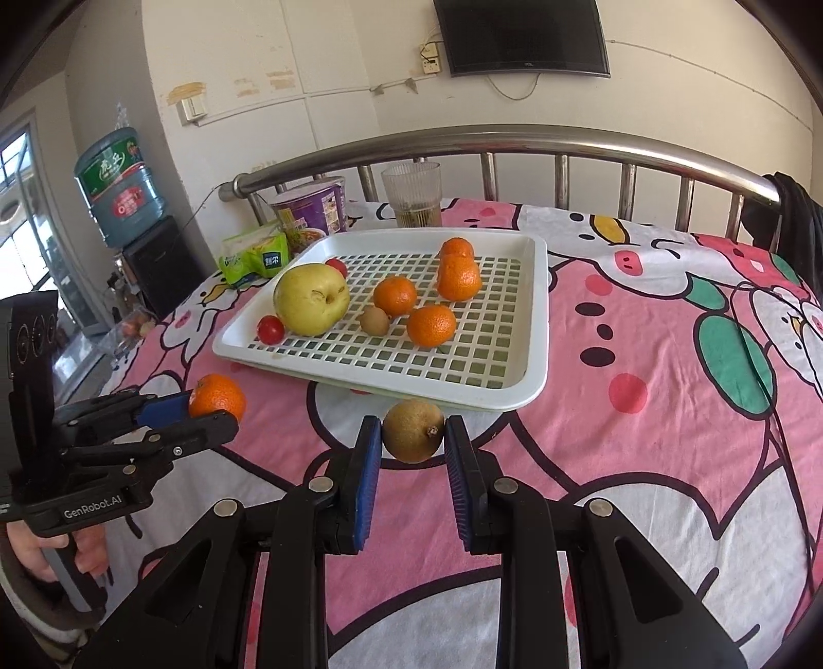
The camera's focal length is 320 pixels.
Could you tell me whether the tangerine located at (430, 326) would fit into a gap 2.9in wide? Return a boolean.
true

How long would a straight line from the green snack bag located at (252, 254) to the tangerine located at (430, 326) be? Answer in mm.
Estimated: 326mm.

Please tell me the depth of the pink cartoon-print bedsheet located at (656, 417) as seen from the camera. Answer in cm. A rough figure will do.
Approximately 18cm.

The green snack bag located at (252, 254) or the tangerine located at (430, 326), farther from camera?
Farther: the green snack bag

